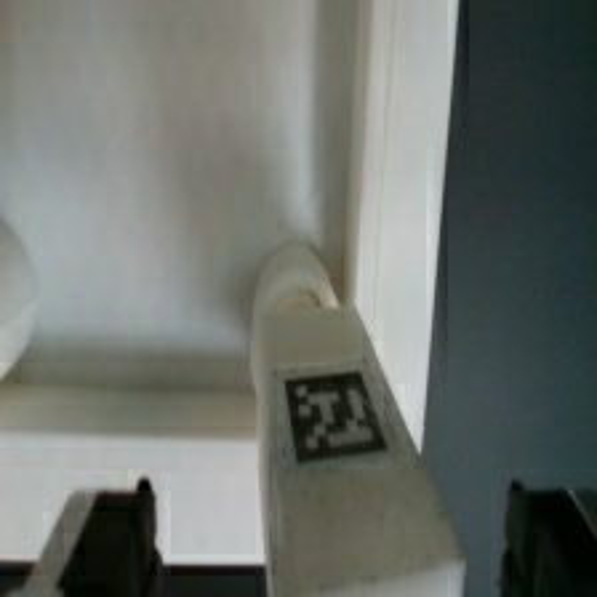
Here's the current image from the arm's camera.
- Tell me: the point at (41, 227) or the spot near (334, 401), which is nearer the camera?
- The spot near (334, 401).
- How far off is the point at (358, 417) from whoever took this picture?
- Around 9.5 centimeters.
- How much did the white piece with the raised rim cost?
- I can't tell its cost from the photo.
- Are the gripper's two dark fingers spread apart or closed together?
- They are spread apart, one at each side of the view.
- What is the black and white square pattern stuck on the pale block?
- It is a printed fiducial marker, a tag that cameras can read.
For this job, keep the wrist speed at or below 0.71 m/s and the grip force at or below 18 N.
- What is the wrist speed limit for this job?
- 0.71 m/s
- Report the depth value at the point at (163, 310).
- Around 16.0 centimeters.
